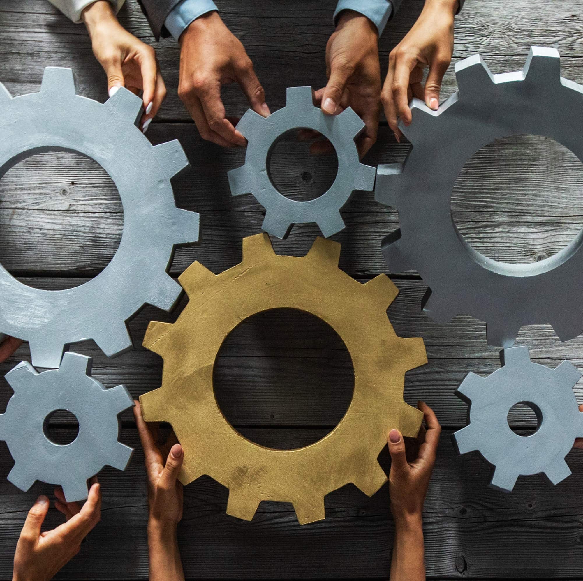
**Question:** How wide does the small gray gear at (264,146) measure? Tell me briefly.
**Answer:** Width-wise, the small gray gear at (264,146) comes in at 0.188 m.

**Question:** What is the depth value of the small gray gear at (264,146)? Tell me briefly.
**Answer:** The camera sees the small gray gear at (264,146) at a depth of 0.913 m.

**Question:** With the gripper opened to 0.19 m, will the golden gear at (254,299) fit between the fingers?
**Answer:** No.

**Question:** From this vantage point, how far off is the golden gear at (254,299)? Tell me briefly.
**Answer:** The camera is separated from the golden gear at (254,299) by 0.937 m.

